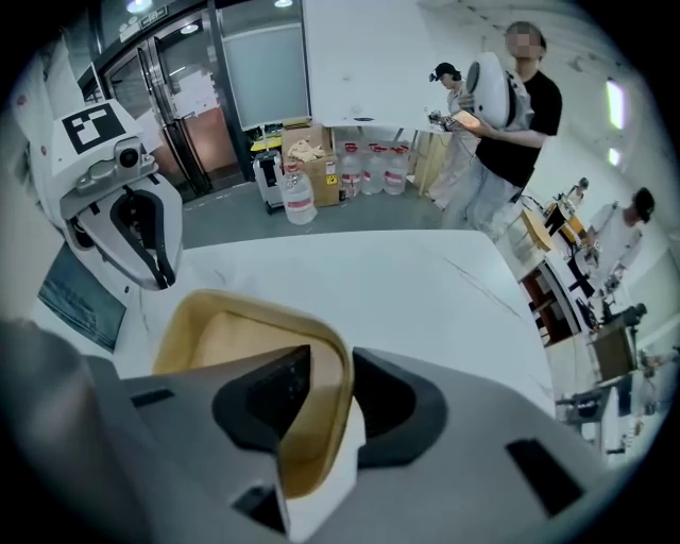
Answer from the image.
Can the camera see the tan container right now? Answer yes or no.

Yes.

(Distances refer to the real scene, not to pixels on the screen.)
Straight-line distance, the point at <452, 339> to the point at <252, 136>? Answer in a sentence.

The distance separating the point at <452, 339> and the point at <252, 136> is roughly 2.60 metres.

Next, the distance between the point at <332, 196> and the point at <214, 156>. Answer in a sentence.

The segment joining the point at <332, 196> and the point at <214, 156> has a length of 1.86 metres.

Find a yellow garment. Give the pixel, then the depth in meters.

No yellow garment in view, so I can't say.

